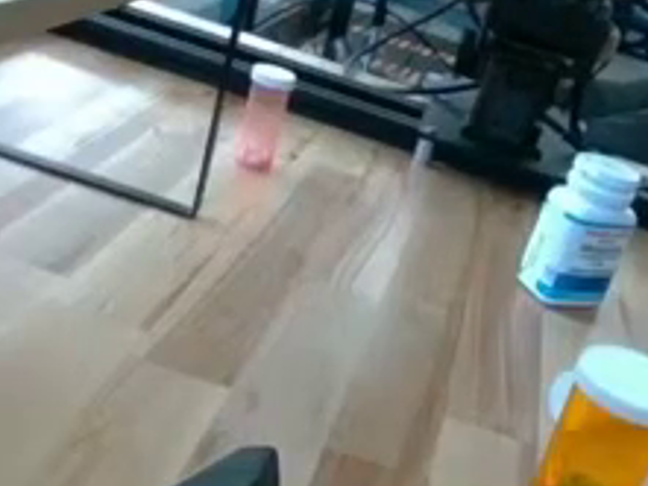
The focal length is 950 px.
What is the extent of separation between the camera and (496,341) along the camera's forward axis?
491 mm

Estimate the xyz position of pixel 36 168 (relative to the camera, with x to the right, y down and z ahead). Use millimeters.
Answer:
(-153, -39, 547)

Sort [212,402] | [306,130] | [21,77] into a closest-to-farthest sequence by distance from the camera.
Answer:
[212,402] → [21,77] → [306,130]

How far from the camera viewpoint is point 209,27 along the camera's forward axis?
845 millimetres

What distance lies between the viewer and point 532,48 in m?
0.700

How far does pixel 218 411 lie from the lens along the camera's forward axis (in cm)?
38.3

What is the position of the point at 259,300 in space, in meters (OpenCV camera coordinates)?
(-0.030, 0.028, 0.470)

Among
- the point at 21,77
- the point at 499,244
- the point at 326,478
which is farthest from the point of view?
the point at 21,77

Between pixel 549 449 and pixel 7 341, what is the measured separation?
0.219 meters

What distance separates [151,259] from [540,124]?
36.0 centimetres

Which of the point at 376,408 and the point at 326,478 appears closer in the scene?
the point at 326,478

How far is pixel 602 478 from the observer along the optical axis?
0.346 metres

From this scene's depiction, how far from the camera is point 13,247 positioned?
46.1 cm

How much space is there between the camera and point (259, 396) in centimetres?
39.7

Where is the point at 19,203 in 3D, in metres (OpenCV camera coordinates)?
(-0.150, -0.018, 0.503)

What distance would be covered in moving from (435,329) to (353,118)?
29.4 cm

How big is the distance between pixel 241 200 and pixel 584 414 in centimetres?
28.6

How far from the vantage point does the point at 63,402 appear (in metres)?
0.365

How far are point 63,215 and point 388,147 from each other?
0.299m

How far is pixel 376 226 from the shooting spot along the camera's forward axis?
0.590m

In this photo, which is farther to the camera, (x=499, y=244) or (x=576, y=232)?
(x=499, y=244)

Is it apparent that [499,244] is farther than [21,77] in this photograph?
No

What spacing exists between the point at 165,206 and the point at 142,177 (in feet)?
0.125
